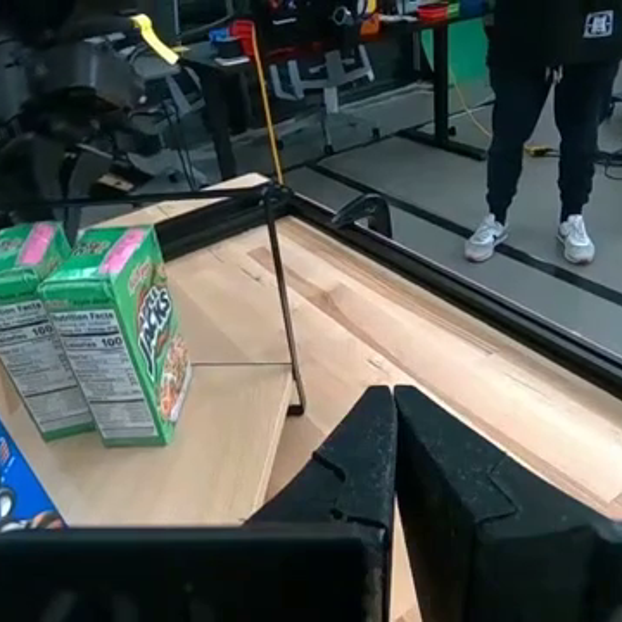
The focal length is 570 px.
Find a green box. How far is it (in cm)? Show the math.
Pixel: (28, 251)
Opposite edges: (9, 228), (35, 422)
Apparent size = √((35 - 9)² + (422 - 228)²) = 196 px
Real size ≈ 12.4 cm
Depth = focal length × real size / apparent size = 570 × 12.4 / 196 = 36.1 cm
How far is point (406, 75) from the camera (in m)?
4.472
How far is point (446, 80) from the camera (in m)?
3.325
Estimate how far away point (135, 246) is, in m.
0.325
